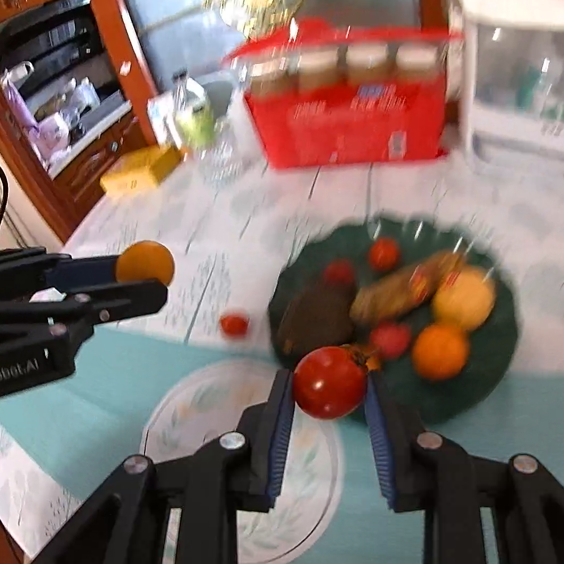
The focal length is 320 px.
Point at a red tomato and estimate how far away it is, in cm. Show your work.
Pixel: (331, 382)
Opposite edges: (329, 346), (329, 420)
Size in the image = 420 - 346 = 74 px
True size: about 2.7 cm
Depth = focal length * true size / size in the image = 320 * 2.7 / 74 = 11.7 cm
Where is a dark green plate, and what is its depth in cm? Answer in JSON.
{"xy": [503, 354], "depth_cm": 24.5}
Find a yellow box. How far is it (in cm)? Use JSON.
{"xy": [137, 174], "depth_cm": 55.0}
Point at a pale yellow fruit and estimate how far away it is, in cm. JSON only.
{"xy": [464, 298], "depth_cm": 25.9}
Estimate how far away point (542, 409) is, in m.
0.231
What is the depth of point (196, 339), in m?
0.333
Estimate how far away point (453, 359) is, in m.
0.242
